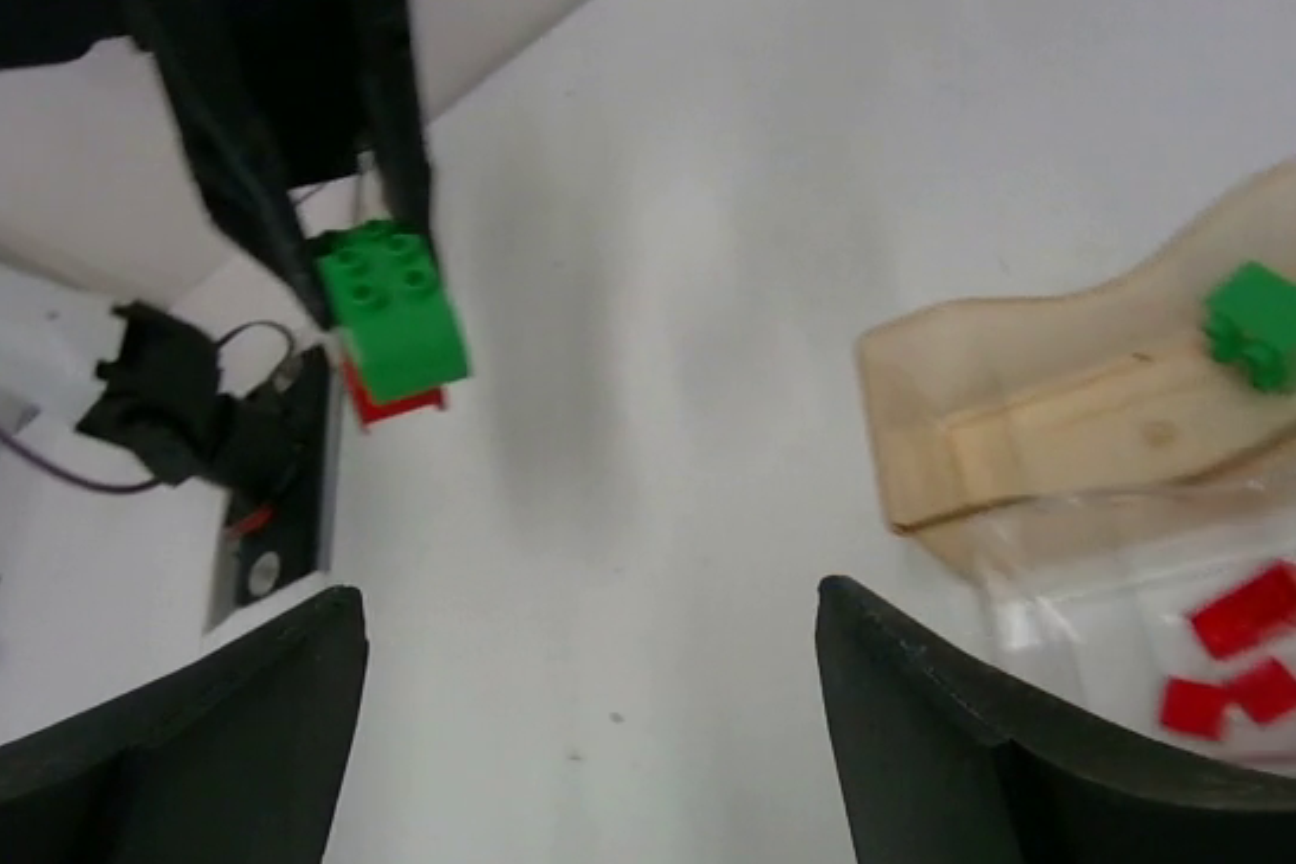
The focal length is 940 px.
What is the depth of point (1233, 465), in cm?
29.8
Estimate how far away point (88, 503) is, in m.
0.87
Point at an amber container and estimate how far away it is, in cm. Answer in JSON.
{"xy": [927, 382], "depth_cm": 35.8}
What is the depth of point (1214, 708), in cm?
27.9
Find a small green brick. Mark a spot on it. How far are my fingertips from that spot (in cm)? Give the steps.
Where the fingertips would meet: pixel (590, 603), depth ≈ 14.9 cm
Small green brick: pixel (1268, 325), depth ≈ 28.6 cm
Forward = object depth - fingertip depth = 28.6 - 14.9 = 13.7 cm
Right of the fingertips ≈ 20.5 cm
Down from the fingertips ≈ -6.8 cm
Total distance = sqrt(forward^2 + right^2 + down^2) = sqrt(13.7^2 + 20.5^2 + (-6.8)^2) = 25.6 cm
